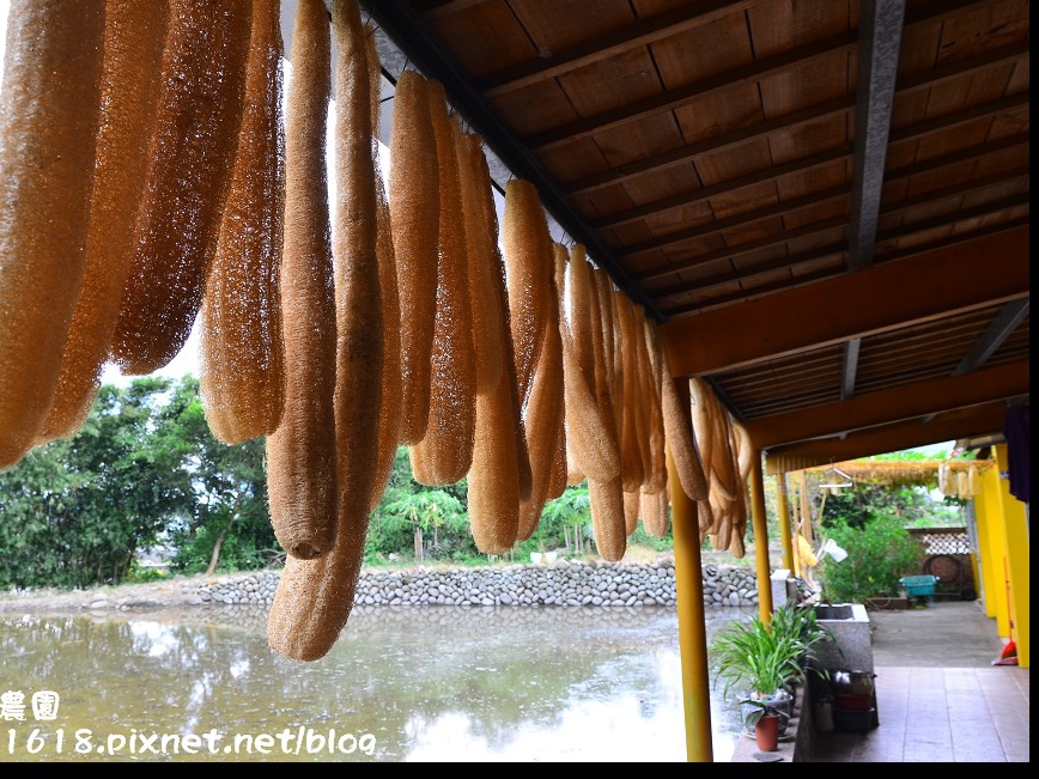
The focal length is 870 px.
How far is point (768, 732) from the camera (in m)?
6.117
